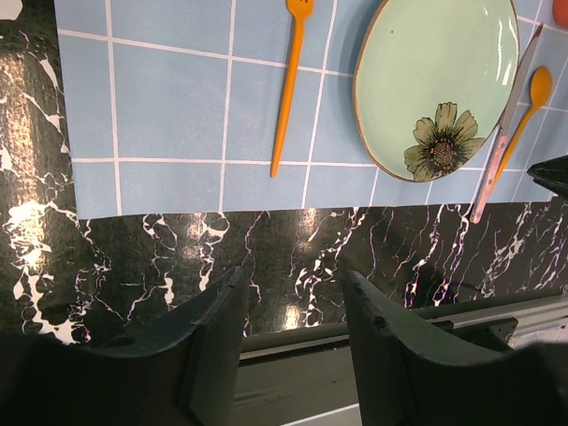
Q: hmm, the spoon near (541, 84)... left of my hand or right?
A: right
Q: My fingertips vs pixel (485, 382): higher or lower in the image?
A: higher
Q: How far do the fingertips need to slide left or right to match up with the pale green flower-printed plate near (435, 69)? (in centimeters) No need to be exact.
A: 13 centimeters to the right
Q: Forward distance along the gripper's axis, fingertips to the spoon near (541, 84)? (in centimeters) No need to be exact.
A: 33 centimeters
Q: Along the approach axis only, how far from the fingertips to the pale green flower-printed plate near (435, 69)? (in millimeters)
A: 267 millimeters
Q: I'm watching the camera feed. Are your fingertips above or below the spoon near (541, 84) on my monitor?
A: below
